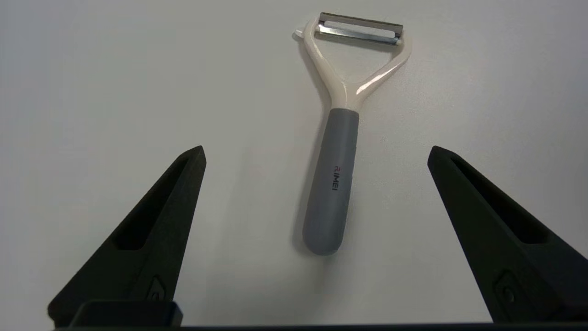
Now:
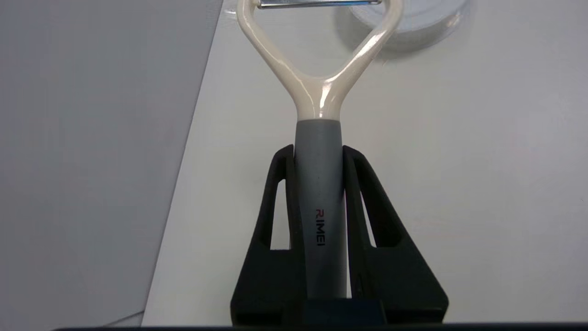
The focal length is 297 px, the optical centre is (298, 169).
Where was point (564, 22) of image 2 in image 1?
out of view
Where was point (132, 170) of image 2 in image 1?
out of view
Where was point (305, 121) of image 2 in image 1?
moved
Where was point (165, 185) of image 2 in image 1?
out of view
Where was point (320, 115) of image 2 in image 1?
moved
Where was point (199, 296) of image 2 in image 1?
out of view
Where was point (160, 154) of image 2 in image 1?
out of view
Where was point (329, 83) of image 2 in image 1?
moved
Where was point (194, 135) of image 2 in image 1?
out of view
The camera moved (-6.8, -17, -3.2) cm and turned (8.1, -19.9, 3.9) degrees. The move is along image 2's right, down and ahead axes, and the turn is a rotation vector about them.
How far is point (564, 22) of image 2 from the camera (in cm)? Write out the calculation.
Same point in image 1: out of view, so can't triangulate
Estimated depth: about 23.0 cm
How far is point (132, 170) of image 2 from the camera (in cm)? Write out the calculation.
Same point in image 1: out of view, so can't triangulate
Estimated depth: about 28.1 cm
